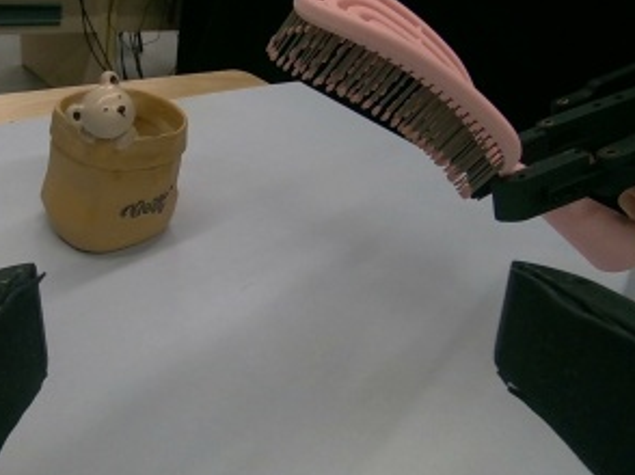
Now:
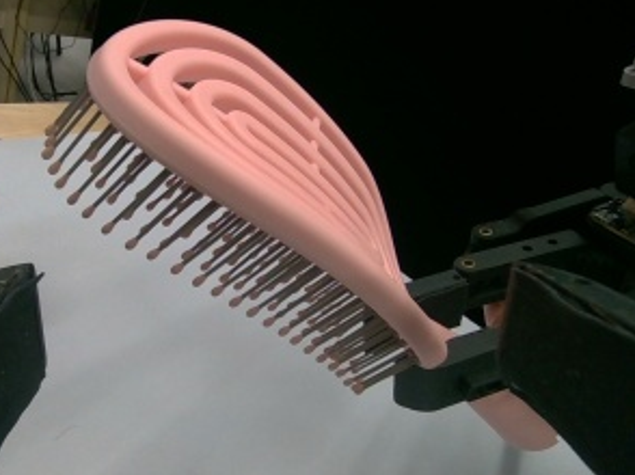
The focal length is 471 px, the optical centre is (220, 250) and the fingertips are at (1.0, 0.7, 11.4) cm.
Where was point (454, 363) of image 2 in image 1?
[536, 175]
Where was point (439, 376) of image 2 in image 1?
[525, 188]
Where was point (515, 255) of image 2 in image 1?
[586, 110]
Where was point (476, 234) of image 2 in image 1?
[555, 104]
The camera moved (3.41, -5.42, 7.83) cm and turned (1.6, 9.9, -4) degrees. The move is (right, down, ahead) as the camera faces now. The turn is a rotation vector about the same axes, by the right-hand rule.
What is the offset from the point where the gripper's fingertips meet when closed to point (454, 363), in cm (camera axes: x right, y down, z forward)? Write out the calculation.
Same point in image 1: (536, 175)
Lens distortion: small
With the camera's turn undone = (536, 175) rotated by (-1.6, -9.9, 4) degrees = (432, 212)
Parallax in y = 212 - 363 = -151 px
Pixels from centre = 212 - 250 = -38 px
Depth = (focal length * move down - pixels from centre * move ahead) / parallax = (471 * (-5.42) - (-38) * 7.83) / (-151) = (-2552.82 - (-297.54)) / (-151) = -2255.28 / (-151) = 14.9 cm
Right of the camera = (x - centre x) * depth / focal length = (454 - 220) * 14.9 / 471 = 7.4 cm
Down from the camera = (y - centre y) * depth / focal length = (363 - 250) * 14.9 / 471 = 3.6 cm
From the fingertips = (right, down, depth) - fingertips = (7.4, 3.6, 14.9) - (1.0, 0.7, 11.4) = (6.4, 2.9, 3.5) cm
If I closed now, would that point be between the fingertips? no
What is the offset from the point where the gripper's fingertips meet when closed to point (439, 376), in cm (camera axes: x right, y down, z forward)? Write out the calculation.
Same point in image 1: (525, 188)
Lens distortion: small
With the camera's turn undone = (525, 188) rotated by (-1.6, -9.9, 4) degrees = (422, 223)
Parallax in y = 223 - 376 = -153 px
Pixels from centre = 223 - 250 = -27 px
Depth = (focal length * move down - pixels from centre * move ahead) / parallax = (471 * (-5.42) - (-27) * 7.83) / (-153) = (-2552.82 - (-211.41)) / (-153) = -2341.41 / (-153) = 15.3 cm
Right of the camera = (x - centre x) * depth / focal length = (439 - 220) * 15.3 / 471 = 7.1 cm
Down from the camera = (y - centre y) * depth / focal length = (376 - 250) * 15.3 / 471 = 4.1 cm
From the fingertips = (right, down, depth) - fingertips = (7.1, 4.1, 15.3) - (1.0, 0.7, 11.4) = (6.1, 3.4, 3.9) cm
If I closed now, would that point be between the fingertips? no
